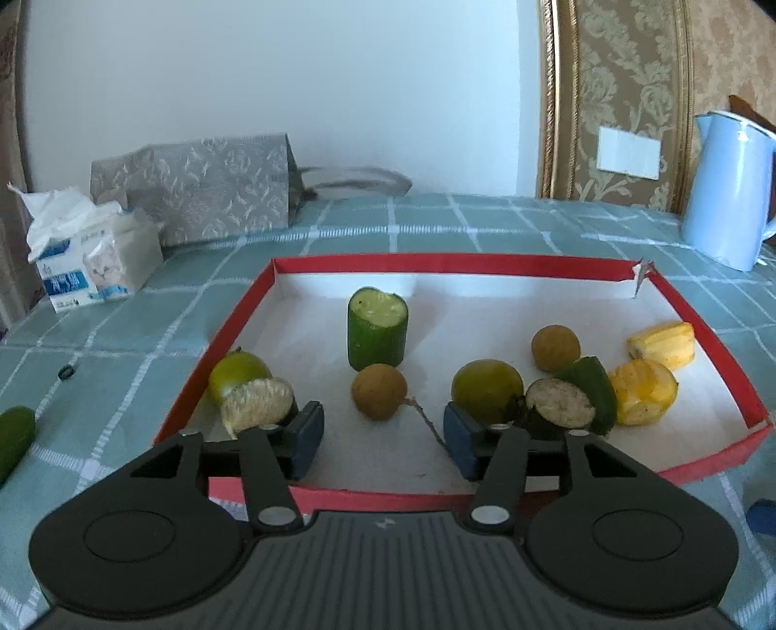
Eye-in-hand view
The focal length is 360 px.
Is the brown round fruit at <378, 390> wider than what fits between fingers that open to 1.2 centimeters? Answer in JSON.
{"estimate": true}
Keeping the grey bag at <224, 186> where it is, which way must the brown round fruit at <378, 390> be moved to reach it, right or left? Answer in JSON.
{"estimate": "left"}
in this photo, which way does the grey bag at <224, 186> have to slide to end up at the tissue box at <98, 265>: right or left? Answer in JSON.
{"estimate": "left"}
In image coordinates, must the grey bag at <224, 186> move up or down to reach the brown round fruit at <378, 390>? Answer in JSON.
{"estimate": "down"}
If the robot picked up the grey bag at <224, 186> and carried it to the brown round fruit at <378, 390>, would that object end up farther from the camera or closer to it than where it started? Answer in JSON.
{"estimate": "closer"}
